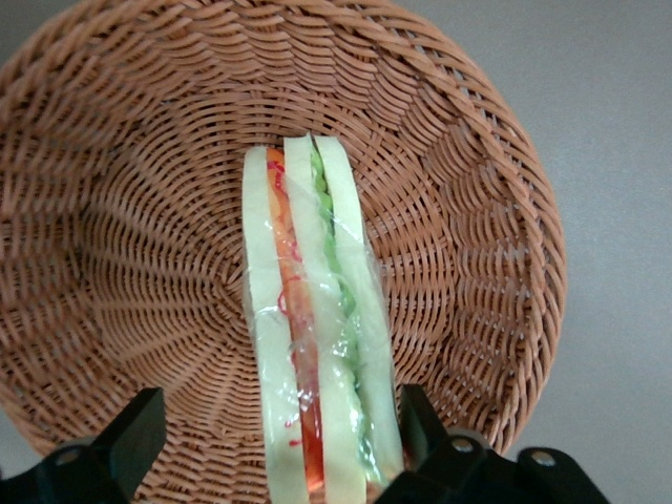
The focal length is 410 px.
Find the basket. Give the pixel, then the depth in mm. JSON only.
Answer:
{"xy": [114, 221], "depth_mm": 228}

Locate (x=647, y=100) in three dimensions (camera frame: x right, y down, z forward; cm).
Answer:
(15.9, -8.1, 20.9)

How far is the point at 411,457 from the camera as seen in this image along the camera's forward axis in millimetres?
133

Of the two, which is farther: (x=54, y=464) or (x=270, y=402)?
(x=270, y=402)

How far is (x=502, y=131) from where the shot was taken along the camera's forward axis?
0.164 meters

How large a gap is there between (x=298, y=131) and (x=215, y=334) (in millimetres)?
126

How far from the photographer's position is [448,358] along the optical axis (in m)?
0.232

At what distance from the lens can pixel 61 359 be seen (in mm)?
234

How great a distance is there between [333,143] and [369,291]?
0.070 metres

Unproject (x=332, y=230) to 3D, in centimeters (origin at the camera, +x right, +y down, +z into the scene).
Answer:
(-0.3, -1.1, 16.1)

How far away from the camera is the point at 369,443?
0.142m

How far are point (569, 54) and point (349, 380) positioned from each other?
19.6cm

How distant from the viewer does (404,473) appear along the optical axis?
3.50 inches

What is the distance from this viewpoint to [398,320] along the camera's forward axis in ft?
0.747

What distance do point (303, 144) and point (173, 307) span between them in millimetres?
129

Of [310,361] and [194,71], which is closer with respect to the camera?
[310,361]

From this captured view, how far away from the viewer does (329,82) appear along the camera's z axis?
19.5 centimetres

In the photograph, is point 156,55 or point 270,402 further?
point 156,55

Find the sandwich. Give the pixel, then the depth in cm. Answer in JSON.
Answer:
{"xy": [315, 348], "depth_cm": 14.6}
